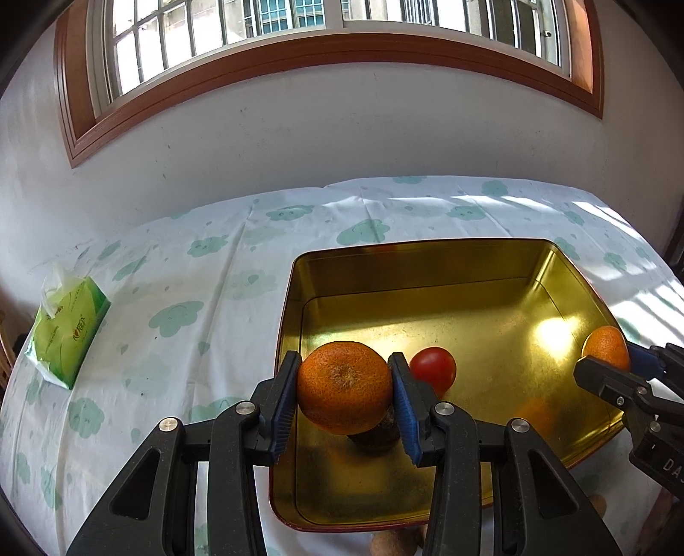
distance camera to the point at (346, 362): 10 centimeters.
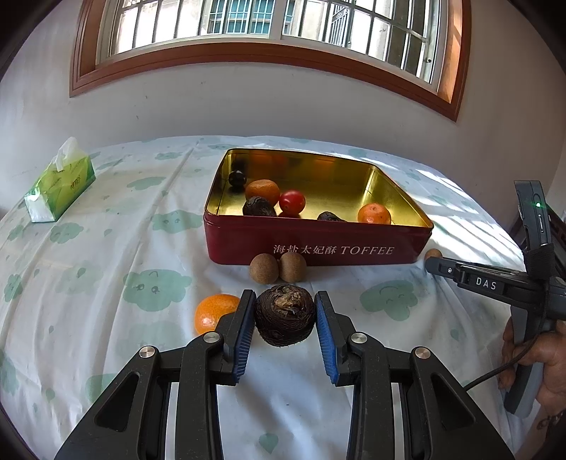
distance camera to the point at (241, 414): 10 centimeters.
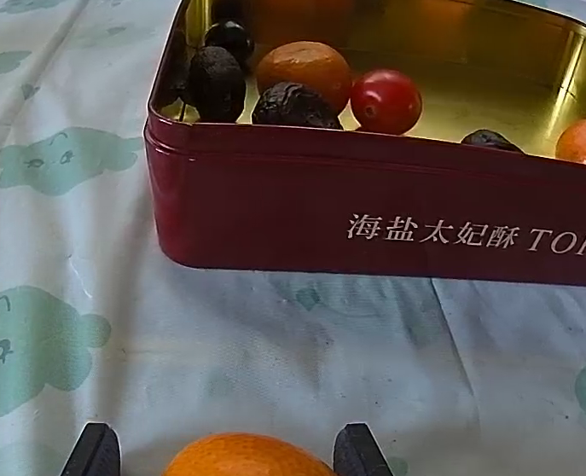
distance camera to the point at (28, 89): 24 centimeters.
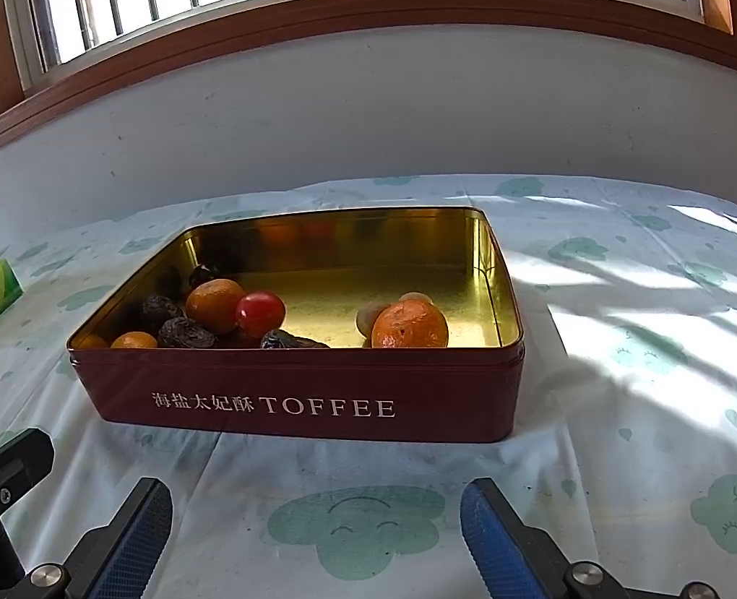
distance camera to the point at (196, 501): 17 centimeters.
